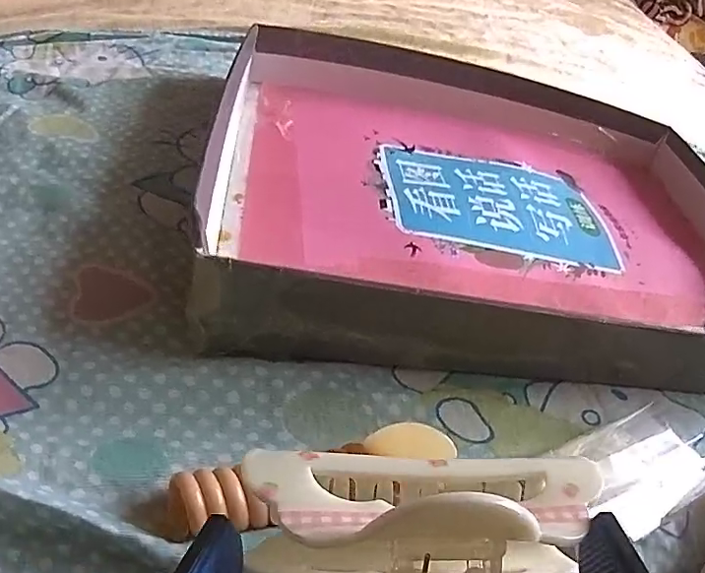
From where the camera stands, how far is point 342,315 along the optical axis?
188 mm

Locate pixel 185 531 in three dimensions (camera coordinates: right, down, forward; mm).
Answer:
(-43, 60, 140)

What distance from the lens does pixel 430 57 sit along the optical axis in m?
0.362

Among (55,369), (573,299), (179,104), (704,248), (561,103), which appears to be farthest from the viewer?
(561,103)

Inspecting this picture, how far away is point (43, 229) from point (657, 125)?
0.394 m

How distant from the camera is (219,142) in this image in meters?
0.239

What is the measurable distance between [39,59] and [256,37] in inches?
5.51

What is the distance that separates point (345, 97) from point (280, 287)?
21.5cm

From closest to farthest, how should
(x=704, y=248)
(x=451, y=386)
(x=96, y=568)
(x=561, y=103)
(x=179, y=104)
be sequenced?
(x=96, y=568), (x=451, y=386), (x=179, y=104), (x=704, y=248), (x=561, y=103)

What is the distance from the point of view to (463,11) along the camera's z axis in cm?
61.2

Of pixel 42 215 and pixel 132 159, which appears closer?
pixel 42 215

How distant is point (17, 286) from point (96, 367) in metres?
0.051

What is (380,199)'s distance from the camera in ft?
0.922

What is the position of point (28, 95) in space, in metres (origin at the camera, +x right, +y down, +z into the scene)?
(-0.181, -0.112, 0.293)

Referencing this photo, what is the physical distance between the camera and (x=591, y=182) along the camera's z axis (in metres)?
0.362

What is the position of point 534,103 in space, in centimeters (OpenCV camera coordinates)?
(11.8, -12.5, 38.2)

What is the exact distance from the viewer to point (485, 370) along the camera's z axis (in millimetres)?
212

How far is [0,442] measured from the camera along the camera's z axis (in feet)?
0.494

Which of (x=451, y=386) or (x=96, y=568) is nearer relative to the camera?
(x=96, y=568)

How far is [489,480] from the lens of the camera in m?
0.107

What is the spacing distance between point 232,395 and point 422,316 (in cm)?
6.4

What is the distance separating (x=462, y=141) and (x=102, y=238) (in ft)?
0.719

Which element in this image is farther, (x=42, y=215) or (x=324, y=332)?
(x=42, y=215)
